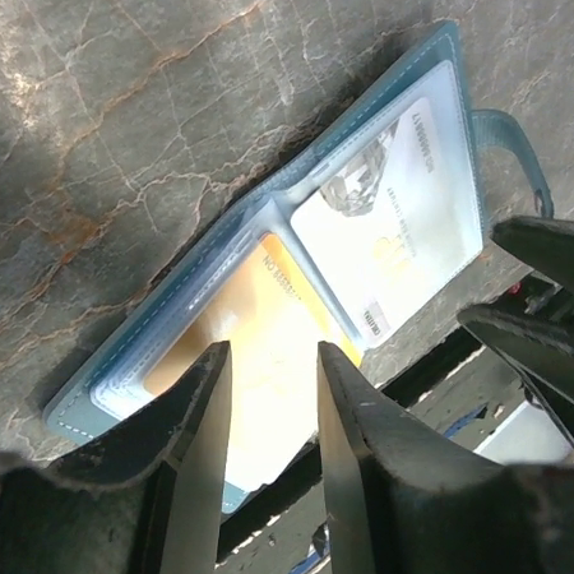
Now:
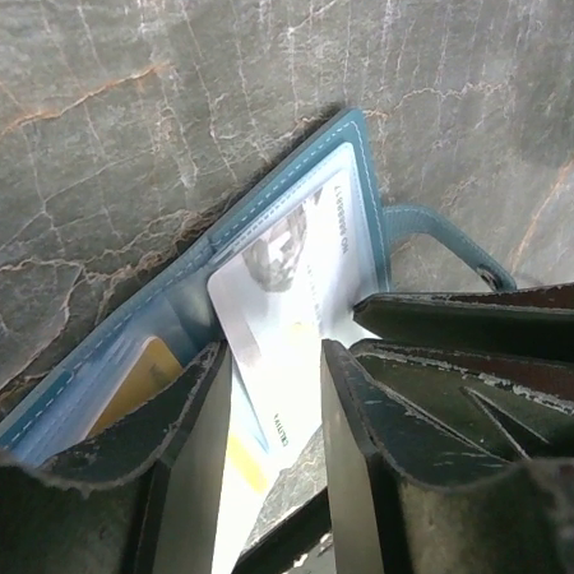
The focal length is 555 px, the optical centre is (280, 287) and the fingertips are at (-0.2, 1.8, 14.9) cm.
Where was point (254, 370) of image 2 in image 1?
[339, 278]
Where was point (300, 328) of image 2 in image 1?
[386, 242]
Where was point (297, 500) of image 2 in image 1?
[382, 377]
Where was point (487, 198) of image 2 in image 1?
[561, 91]
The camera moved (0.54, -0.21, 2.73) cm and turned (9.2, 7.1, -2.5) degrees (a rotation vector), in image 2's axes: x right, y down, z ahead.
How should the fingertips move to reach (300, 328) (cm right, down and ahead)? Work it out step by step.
Match in image 1: (386, 242)
Lens distortion: too large to triangulate
Depth by eye ≈ 16.5 cm
Right of the camera = (x − centre x) × depth ÷ focal length = (300 − 280) × 16.5 ÷ 555 = 0.6 cm
Down from the camera = (y − centre y) × depth ÷ focal length = (328 − 287) × 16.5 ÷ 555 = 1.2 cm
Offset = (right, down, depth) − fingertips = (0.6, 1.2, 16.5) − (-0.2, 1.8, 14.9) = (0.8, -0.6, 1.6) cm
Between the fingers? maybe
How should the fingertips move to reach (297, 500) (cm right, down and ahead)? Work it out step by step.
Match in image 1: (382, 377)
Lens distortion: small
Corrected for the turn = (382, 377) rotated by (-9.2, -7.1, 2.5) degrees = (309, 473)
Disparity in y = 473 − 500 = -27 px
Pixels from centre = 473 − 287 = 186 px
Depth = (focal length × move down − pixels from centre × move ahead) ÷ disparity = (555 × (-0.21) − 186 × 2.73) ÷ (-27) = (-116.55 − 507.78) ÷ (-27) = -624.33 ÷ (-27) = 23.1 cm
Right of the camera = (x − centre x) × depth ÷ focal length = (297 − 280) × 23.1 ÷ 555 = 0.7 cm
Down from the camera = (y − centre y) × depth ÷ focal length = (500 − 287) × 23.1 ÷ 555 = 8.9 cm
Offset = (right, down, depth) − fingertips = (0.7, 8.9, 23.1) − (-0.2, 1.8, 14.9) = (0.9, 7.1, 8.2) cm
Between the fingers? no
